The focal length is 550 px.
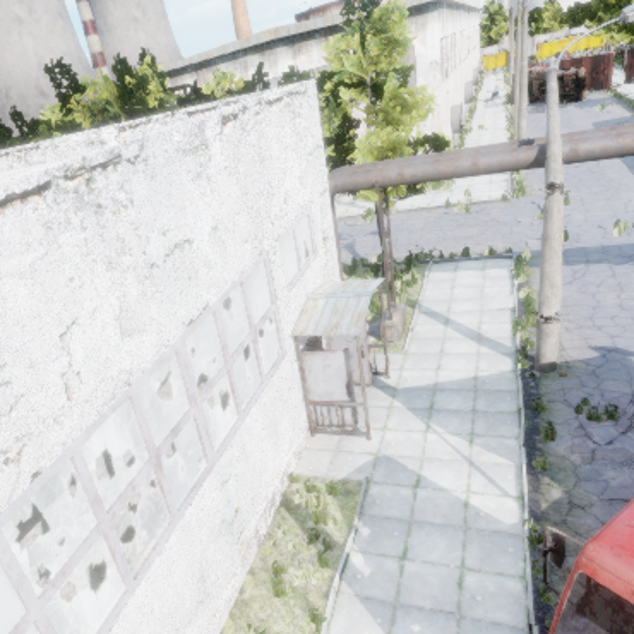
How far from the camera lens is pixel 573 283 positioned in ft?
67.2

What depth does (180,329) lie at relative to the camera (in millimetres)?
8119

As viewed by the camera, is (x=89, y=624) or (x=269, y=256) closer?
(x=89, y=624)

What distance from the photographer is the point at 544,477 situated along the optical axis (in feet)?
38.9

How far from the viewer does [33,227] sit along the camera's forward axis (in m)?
5.37

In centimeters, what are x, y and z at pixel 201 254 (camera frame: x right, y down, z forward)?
(-192, -100, 882)

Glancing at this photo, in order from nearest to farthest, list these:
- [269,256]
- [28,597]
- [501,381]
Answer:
[28,597] → [269,256] → [501,381]

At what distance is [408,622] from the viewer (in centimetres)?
904

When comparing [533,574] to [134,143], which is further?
[533,574]

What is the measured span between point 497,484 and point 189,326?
7.45m

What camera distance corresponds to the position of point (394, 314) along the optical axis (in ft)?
61.7

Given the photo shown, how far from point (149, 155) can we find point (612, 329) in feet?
47.8

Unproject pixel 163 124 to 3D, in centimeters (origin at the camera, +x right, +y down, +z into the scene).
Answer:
(-465, -569, 1628)

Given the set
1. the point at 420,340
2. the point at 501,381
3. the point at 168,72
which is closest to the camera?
the point at 501,381

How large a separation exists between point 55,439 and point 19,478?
0.61m

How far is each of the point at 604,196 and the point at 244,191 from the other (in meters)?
23.8

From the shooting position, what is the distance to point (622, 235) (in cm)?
2395

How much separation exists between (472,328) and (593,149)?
588 centimetres

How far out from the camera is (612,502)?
11.1 m

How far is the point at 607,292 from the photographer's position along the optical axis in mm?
19518

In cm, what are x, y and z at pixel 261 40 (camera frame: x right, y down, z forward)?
(-381, -1718, 3581)

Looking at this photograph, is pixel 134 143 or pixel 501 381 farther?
pixel 501 381

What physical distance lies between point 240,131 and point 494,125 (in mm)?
48441
